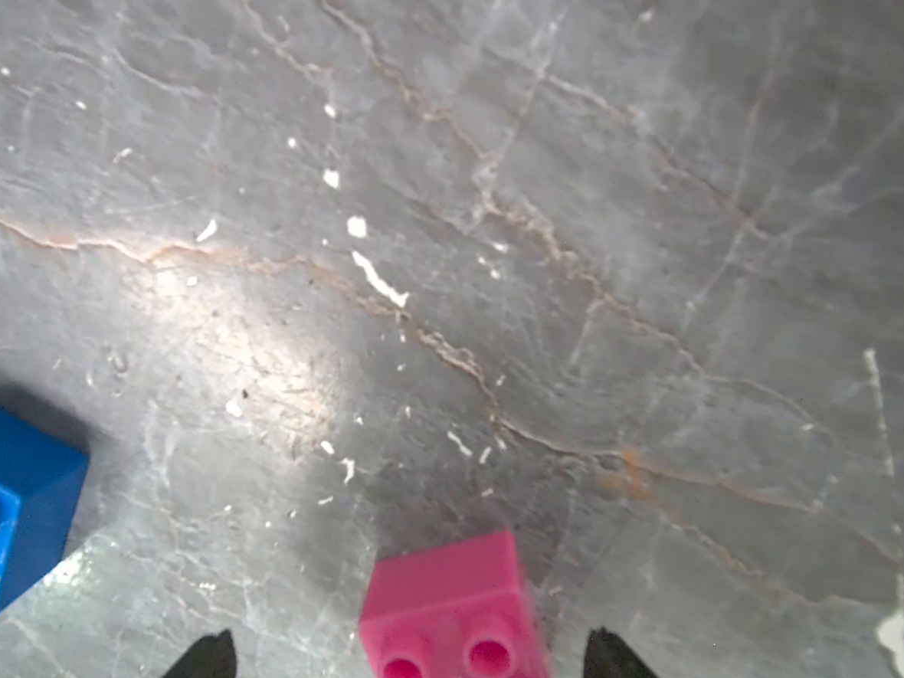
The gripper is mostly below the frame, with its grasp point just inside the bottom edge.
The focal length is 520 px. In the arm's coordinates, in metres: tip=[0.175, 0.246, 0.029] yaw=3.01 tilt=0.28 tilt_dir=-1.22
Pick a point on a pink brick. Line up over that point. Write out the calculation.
Pink brick: pixel (448, 621)
Where the gripper would land: (415, 661)
Error right in the picture ≈ 0.006 m
Error up in the picture ≈ 0.010 m
Picture right, in the arm's axes = (cos(yaw), sin(yaw)) = (cos(3.01), sin(3.01)) = (-0.991, 0.131)
Picture up, in the arm's axes = (-sin(yaw), cos(yaw)) = (-0.131, -0.991)
Move = error right × picture right + error up × picture up = 0.006 × (-0.991, 0.131) + 0.010 × (-0.131, -0.991) = (-0.007, -0.009) m
New position = tip + move = (0.175, 0.246) + (-0.007, -0.009) = (0.168, 0.237) m
Distance to move = √((-0.007)² + (-0.009)²) = 0.011 m
Already lined up (within 0.02 m)? 0.011 < 0.02, so yes
